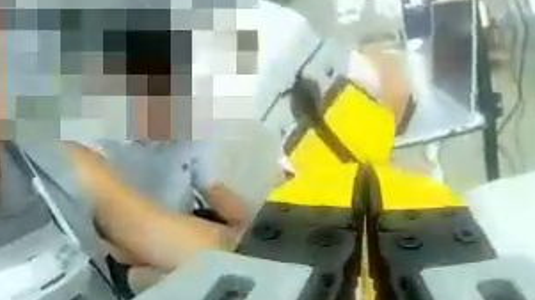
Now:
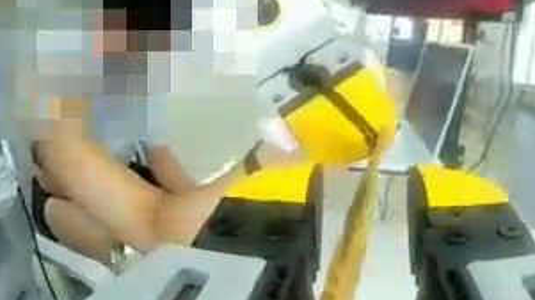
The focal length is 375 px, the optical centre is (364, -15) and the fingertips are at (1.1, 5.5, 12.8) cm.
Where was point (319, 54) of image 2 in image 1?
[311, 65]
